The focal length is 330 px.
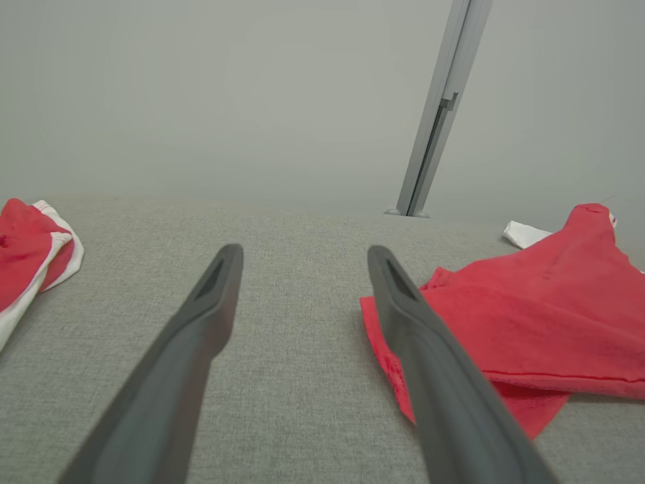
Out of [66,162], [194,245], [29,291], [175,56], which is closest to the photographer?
[29,291]

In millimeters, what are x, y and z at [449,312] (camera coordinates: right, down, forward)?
(85, 47, 221)

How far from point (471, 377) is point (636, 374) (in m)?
0.253

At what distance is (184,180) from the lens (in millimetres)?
696

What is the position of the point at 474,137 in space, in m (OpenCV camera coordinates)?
(0.317, -0.218, 0.681)

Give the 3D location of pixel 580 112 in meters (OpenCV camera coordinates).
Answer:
(0.529, -0.265, 0.658)

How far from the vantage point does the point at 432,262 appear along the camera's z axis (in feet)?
1.129

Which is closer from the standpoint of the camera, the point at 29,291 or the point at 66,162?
the point at 29,291

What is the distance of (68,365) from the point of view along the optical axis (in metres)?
0.197

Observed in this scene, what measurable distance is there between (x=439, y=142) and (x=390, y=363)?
0.589 metres

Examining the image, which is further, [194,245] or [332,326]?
[194,245]

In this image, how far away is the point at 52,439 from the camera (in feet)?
0.534

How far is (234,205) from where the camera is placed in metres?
0.422

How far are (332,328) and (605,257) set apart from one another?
12.05 inches

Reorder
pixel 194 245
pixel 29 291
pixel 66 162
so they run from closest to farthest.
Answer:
pixel 29 291 → pixel 194 245 → pixel 66 162

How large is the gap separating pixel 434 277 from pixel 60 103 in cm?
74.1

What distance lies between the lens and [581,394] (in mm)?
227

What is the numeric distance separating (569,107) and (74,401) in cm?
87.5

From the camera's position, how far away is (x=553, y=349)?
218 mm

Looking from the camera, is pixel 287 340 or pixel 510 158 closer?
pixel 287 340

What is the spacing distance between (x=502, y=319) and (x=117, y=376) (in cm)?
24.6

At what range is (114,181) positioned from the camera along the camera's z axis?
687mm

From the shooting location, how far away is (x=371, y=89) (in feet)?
2.038
